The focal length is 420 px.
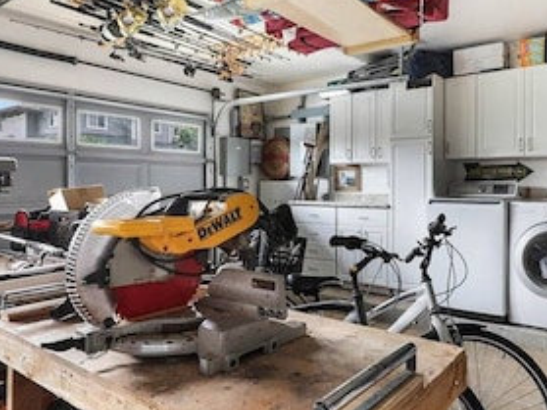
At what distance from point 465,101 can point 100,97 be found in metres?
3.58

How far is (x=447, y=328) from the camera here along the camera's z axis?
5.37ft

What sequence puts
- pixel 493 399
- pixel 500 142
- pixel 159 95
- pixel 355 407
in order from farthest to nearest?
1. pixel 159 95
2. pixel 500 142
3. pixel 493 399
4. pixel 355 407

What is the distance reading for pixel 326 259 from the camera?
16.1 feet

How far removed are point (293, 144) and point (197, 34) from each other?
2.31 m

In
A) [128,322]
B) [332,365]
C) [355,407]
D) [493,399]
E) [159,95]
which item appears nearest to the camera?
[355,407]

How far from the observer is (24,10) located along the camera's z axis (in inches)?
150

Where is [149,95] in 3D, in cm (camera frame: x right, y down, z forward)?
(-125, -120, 491)

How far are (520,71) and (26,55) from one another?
432 centimetres

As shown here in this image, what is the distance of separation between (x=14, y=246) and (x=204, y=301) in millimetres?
2281

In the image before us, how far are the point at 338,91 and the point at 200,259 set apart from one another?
3.93 metres

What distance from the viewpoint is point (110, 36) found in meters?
3.37

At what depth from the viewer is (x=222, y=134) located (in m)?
5.59

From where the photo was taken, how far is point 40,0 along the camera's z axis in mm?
3588

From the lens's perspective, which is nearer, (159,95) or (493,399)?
(493,399)

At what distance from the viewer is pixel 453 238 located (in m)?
3.64

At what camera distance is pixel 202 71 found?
17.2ft

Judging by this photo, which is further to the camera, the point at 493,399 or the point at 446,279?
the point at 446,279

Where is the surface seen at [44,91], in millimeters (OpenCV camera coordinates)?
(-1928, -998, 4109)

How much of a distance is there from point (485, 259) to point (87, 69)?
4103 mm

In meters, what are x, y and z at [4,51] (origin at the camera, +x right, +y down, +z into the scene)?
(-2.12, -1.25, 3.89)

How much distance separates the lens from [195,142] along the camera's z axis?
549cm

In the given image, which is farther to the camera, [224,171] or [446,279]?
[224,171]
